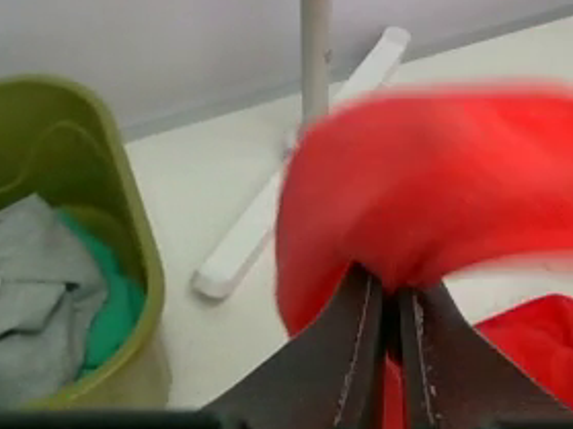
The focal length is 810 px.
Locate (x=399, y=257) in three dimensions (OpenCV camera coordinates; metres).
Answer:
(0.019, 0.007, 0.134)

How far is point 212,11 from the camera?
771 mm

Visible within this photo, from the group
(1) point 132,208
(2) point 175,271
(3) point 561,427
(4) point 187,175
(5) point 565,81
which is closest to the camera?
(3) point 561,427

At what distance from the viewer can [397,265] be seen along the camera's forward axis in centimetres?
13.4

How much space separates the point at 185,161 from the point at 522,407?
735mm

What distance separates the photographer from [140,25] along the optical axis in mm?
757

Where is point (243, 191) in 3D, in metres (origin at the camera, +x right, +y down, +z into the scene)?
(-0.039, -0.022, 0.771)

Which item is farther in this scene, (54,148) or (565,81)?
(565,81)

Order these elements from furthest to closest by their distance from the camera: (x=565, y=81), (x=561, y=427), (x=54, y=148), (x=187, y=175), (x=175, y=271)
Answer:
(x=565, y=81) > (x=187, y=175) > (x=175, y=271) > (x=54, y=148) > (x=561, y=427)

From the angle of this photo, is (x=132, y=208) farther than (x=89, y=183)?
No

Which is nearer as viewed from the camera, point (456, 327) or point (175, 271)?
point (456, 327)

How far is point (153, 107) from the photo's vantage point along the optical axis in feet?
2.756

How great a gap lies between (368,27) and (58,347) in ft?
1.519

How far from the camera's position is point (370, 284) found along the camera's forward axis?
12.7cm

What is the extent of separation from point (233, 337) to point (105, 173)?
16.8 cm

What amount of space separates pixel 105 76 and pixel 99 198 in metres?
0.149

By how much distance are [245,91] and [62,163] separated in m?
0.237

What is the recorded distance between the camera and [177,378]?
2.185 ft

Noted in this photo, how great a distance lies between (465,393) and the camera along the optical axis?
8.3 centimetres

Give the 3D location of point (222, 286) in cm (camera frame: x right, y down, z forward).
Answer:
(-5.1, 6.0, 69.3)

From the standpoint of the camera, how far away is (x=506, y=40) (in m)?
0.890

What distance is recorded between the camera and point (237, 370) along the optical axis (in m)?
0.666

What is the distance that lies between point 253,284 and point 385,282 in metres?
0.585
